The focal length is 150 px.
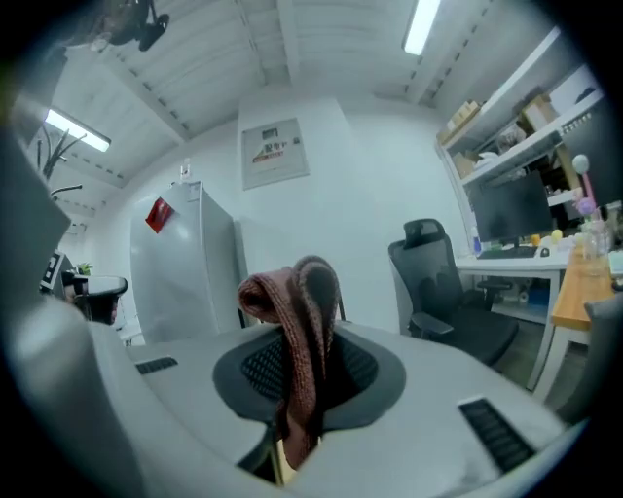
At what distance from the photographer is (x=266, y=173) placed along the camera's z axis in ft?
3.04

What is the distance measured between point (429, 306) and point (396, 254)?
40.3 cm

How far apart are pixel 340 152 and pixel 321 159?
15.0 centimetres

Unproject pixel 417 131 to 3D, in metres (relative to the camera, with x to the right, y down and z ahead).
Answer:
(1.200, -1.297, 1.196)

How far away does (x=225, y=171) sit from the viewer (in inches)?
46.00

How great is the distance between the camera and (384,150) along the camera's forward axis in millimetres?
1166

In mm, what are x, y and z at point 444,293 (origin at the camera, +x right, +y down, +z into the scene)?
(873, 315, 742)

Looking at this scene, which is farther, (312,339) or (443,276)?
(443,276)

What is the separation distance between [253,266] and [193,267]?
1.208ft

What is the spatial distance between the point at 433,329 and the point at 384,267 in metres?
0.46

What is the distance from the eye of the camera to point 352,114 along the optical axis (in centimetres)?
121.4

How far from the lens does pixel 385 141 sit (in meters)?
1.18

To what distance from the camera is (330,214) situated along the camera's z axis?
2.939 ft

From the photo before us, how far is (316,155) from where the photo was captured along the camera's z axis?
0.93m

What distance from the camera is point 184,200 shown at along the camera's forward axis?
1.897 ft

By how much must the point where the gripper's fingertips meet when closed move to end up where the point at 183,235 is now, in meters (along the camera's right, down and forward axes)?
(-0.600, -0.098, 0.456)

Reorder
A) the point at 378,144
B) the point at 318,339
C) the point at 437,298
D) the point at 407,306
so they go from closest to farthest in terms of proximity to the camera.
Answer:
the point at 318,339, the point at 437,298, the point at 407,306, the point at 378,144

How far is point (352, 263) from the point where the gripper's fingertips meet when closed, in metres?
0.81

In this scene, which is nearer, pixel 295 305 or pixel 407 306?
pixel 295 305

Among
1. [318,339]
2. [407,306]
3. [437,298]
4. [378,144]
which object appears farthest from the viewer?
[378,144]

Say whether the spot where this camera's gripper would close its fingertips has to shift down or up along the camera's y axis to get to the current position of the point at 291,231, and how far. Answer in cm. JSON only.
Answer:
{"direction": "up", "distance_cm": 14.2}

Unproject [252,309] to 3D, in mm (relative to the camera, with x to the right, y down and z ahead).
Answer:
(-41, 45, 93)

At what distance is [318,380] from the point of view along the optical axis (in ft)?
0.25

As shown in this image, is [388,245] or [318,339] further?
[388,245]

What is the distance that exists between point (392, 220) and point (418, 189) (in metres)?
0.45

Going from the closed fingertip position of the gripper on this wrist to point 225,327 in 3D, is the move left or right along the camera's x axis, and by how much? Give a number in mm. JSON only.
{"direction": "left", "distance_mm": 441}

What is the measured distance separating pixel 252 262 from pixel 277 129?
1.02 metres
